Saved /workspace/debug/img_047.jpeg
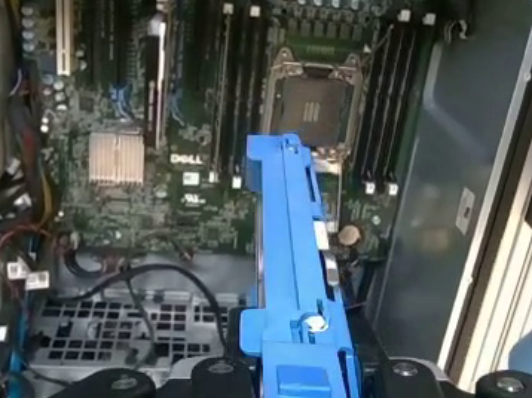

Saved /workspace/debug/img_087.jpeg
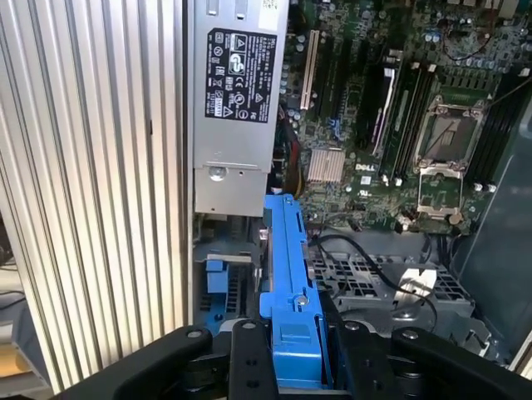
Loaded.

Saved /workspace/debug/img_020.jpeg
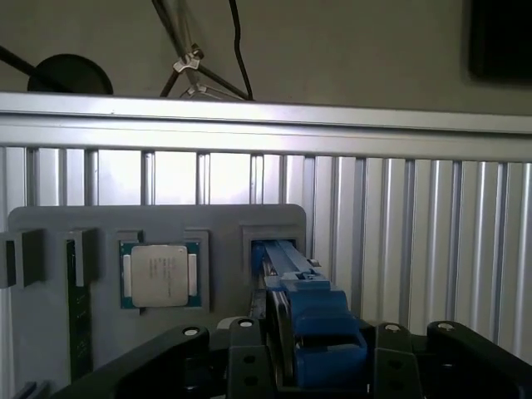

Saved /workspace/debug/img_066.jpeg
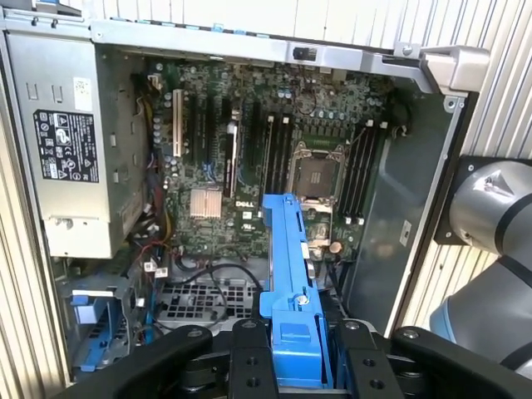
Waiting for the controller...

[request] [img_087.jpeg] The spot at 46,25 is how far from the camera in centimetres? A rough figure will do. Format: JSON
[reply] {"value_cm": 39}
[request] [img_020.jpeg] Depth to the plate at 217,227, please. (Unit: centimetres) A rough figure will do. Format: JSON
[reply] {"value_cm": 24}
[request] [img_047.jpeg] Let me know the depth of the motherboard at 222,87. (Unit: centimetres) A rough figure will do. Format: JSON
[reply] {"value_cm": 46}
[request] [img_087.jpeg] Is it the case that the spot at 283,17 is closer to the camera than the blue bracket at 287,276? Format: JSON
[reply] {"value": false}
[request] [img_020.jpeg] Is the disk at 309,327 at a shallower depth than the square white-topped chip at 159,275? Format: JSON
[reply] {"value": true}
